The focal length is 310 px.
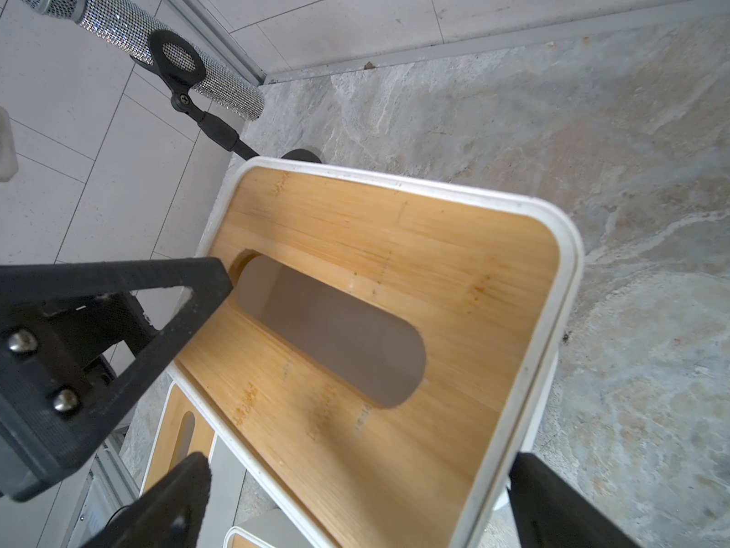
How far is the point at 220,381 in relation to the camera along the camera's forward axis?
14.9 cm

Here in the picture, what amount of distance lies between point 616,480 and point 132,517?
29.6cm

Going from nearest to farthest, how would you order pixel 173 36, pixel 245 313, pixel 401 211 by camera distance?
1. pixel 401 211
2. pixel 245 313
3. pixel 173 36

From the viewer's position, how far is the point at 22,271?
0.332ft

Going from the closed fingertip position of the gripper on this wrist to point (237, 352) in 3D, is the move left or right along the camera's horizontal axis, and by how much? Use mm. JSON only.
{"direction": "left", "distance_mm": 61}

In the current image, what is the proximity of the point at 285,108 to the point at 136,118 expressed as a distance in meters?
0.251

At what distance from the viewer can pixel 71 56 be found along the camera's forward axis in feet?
1.499

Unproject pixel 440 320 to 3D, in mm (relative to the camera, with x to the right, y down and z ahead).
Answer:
(25, 15, 101)

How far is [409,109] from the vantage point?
414 millimetres

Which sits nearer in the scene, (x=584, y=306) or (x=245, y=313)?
(x=245, y=313)

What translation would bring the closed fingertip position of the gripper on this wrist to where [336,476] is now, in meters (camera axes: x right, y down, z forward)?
(-0.009, 0.012, 0.013)

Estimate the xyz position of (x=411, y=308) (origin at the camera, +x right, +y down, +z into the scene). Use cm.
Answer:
(1.6, 1.2, 10.8)

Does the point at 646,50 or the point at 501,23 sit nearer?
the point at 646,50

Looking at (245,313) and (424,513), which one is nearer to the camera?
(424,513)

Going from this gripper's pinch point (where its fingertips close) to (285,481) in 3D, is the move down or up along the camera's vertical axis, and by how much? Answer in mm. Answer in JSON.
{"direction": "down", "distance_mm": 20}

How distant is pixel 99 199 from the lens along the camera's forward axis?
1.691 ft

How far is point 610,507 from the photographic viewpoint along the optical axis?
0.217 metres

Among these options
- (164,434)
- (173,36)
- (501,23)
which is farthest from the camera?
(164,434)

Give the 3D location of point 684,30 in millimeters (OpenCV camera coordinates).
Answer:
(275, -194, 282)

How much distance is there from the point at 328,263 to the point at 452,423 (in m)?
0.075

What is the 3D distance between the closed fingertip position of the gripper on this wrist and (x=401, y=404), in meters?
0.021

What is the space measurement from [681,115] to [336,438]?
358mm

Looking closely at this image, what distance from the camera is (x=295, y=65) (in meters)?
0.579

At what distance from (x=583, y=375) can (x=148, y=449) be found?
0.645 metres

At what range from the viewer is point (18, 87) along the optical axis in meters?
0.423

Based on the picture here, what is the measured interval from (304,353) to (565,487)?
0.316 feet

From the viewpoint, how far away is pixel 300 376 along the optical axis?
4.92 inches
